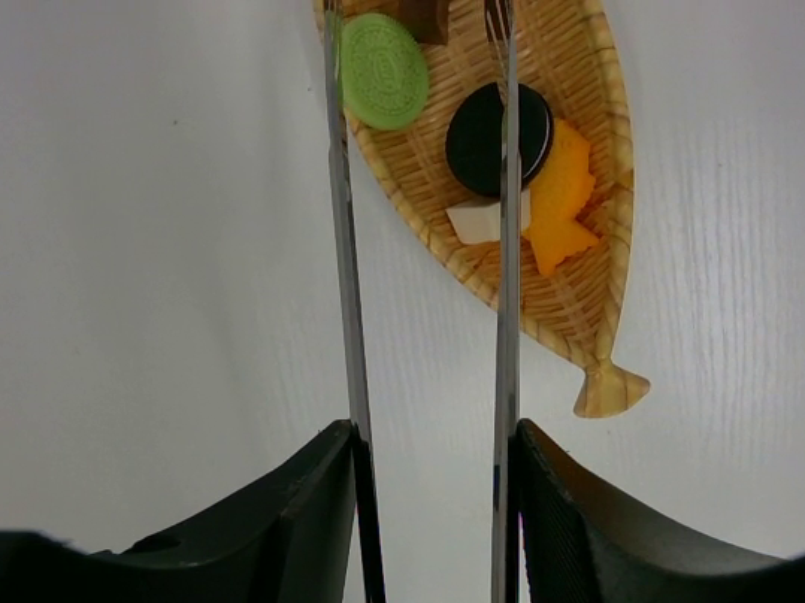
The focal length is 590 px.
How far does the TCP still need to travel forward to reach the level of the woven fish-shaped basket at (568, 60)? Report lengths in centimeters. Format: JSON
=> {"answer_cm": 16}
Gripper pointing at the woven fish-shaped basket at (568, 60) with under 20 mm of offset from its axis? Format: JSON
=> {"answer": false}
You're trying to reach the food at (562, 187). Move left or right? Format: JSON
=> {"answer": "right"}
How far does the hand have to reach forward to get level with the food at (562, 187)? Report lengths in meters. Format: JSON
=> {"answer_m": 0.13}
